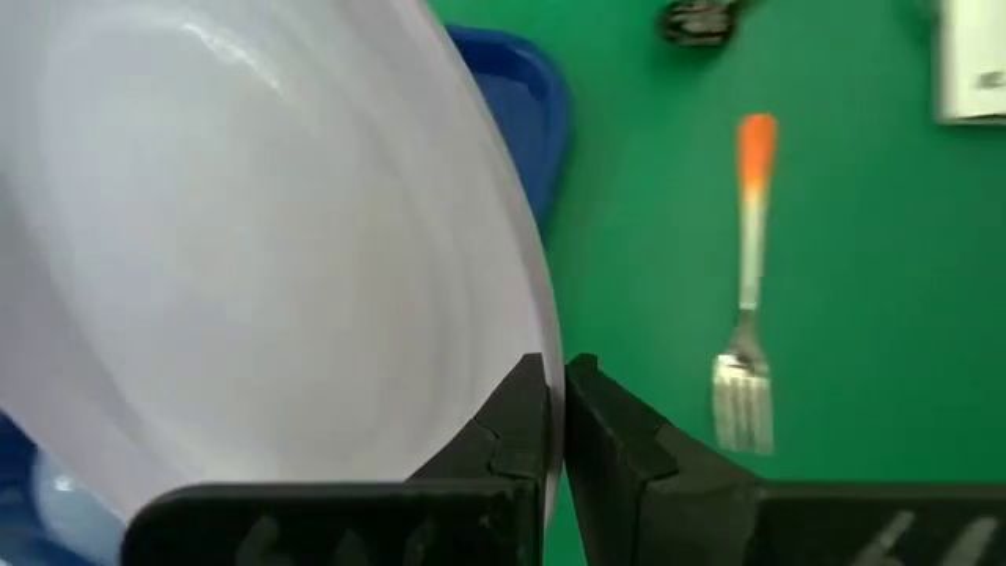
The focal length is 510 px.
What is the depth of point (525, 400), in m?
0.080
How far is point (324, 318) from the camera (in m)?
0.140
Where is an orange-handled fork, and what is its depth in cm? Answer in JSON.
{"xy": [742, 385], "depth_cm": 29.5}
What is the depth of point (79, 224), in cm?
15.4
